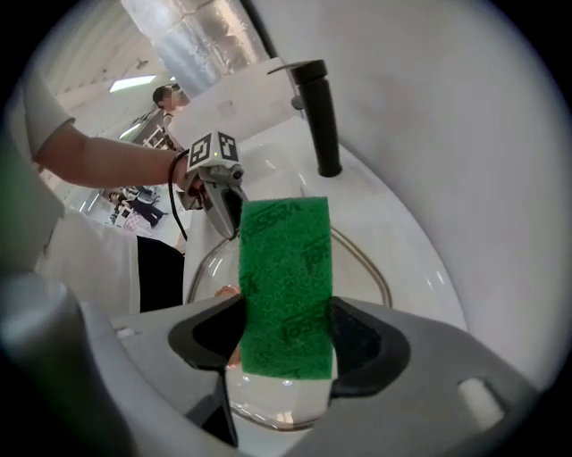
So how much further back is point (192, 237) than point (258, 324), then? Answer in inches. Answer: About 7.9 inches.
So how much further back is point (234, 233) than point (255, 344), then? Answer in inches. Answer: About 5.1 inches.
So how much further back is point (210, 246) than point (361, 274), then? Answer in inches. Answer: About 4.0 inches.
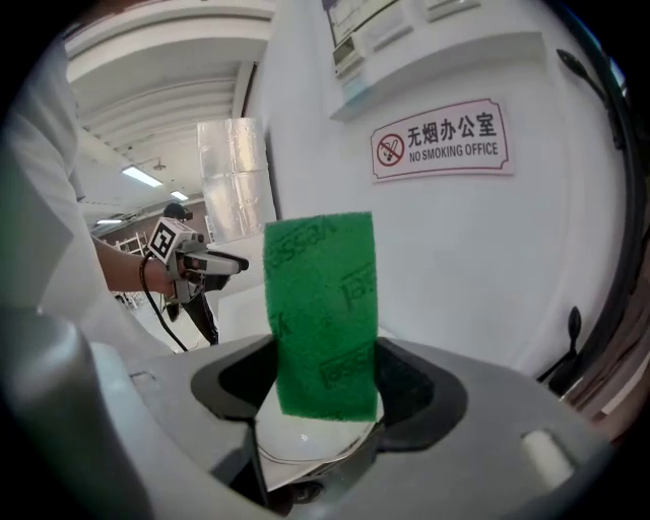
So how much further back is point (265, 160) than point (238, 264), then? Answer in inches. Answer: About 19.5 inches.
So how much further back is point (397, 322) than point (414, 203), then? Answer in inches. Answer: About 3.6 inches.
So how much further back is point (241, 212) than point (297, 276), then? Answer in inches. Answer: About 26.3 inches.
